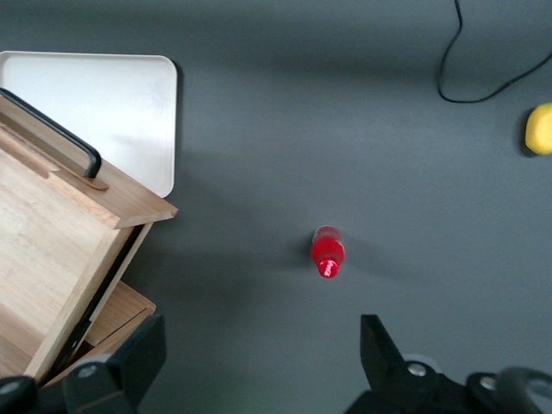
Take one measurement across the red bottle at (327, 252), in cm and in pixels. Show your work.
Real size ≈ 5.1 cm
Edge pixels: (310, 252), (344, 252)
Size in pixels = 344 - 310 = 34 px
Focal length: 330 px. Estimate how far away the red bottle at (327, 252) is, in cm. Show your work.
Depth = focal length * real size / size in pixels = 330 * 5.1 / 34 = 49.5 cm
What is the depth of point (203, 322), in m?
0.68
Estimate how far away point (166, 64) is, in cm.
62.2
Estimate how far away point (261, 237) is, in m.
0.64
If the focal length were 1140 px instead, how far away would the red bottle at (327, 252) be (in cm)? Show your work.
Depth = focal length * real size / size in pixels = 1140 * 5.1 / 34 = 171.0 cm
